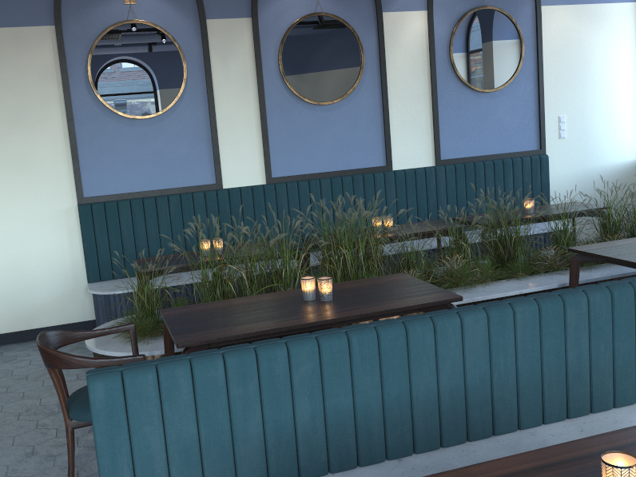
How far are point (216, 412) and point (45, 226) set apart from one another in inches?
170

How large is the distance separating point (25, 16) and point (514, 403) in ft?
16.7

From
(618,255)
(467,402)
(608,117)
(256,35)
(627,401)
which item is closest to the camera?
(467,402)

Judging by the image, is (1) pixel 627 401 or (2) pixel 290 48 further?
(2) pixel 290 48

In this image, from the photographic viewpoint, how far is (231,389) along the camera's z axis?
7.70 ft

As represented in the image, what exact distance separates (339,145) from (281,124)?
62 centimetres

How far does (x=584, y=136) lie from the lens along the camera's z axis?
777 cm

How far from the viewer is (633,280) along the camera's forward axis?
289cm

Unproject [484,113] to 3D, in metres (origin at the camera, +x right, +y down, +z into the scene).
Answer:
(1.71, -1.28, 7.34)

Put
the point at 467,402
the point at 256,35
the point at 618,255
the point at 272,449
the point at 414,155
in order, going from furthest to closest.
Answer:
the point at 414,155 → the point at 256,35 → the point at 618,255 → the point at 467,402 → the point at 272,449

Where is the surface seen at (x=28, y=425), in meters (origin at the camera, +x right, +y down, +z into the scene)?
(-1.77, 1.15, 4.29)

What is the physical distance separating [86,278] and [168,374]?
169 inches

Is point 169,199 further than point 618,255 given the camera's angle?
Yes

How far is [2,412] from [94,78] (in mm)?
2942

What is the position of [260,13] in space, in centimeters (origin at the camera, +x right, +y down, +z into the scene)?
(-53, -206, 646)

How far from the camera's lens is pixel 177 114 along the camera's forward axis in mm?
6338

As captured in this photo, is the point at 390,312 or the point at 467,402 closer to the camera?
the point at 467,402

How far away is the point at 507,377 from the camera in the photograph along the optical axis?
2691 mm

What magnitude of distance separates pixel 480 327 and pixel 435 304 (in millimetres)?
921

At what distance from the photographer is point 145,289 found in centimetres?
435

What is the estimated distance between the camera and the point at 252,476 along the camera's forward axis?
7.90 feet

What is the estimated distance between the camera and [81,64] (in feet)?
19.7

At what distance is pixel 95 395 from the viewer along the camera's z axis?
2.20m
